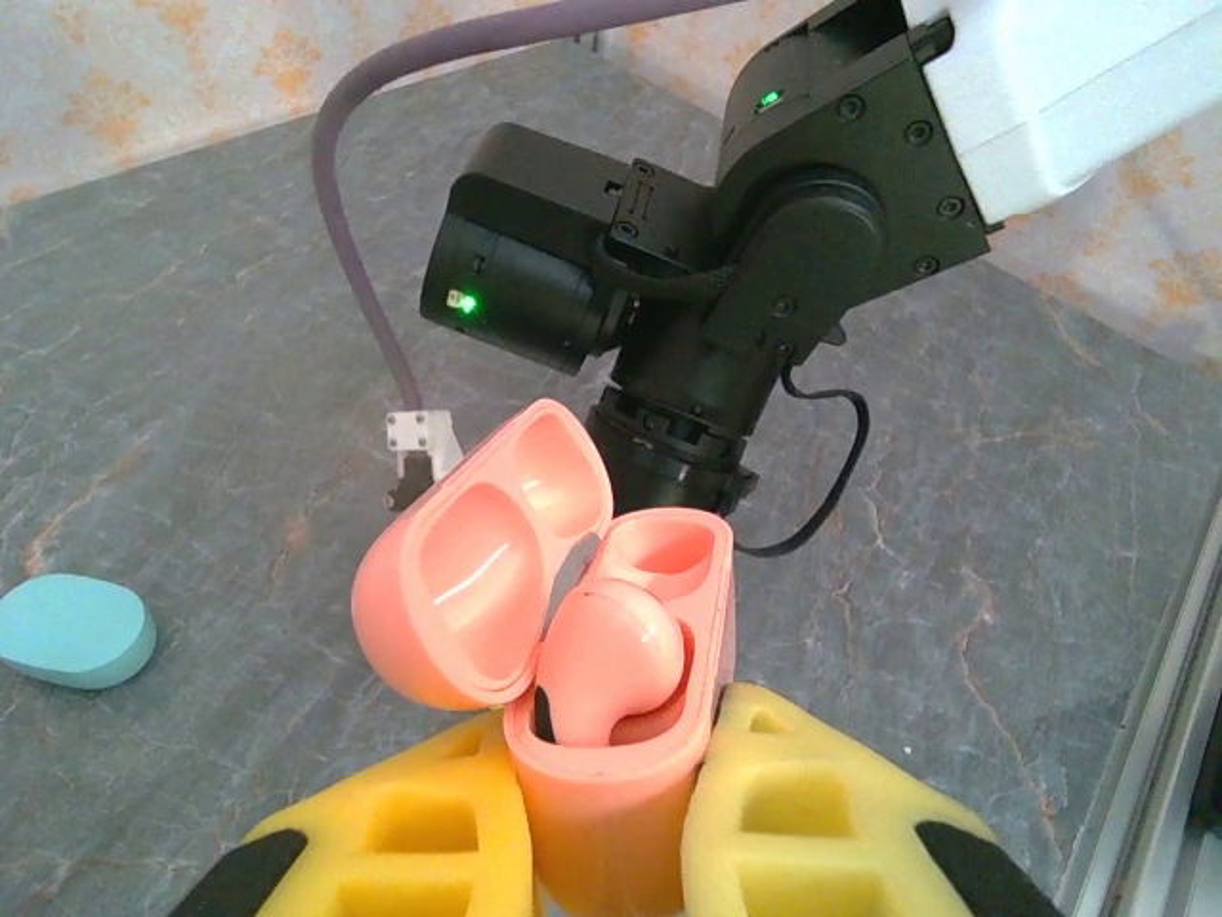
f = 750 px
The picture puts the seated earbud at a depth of 73 millimetres.
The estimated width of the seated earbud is 15 millimetres.
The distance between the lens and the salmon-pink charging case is 78 millimetres.
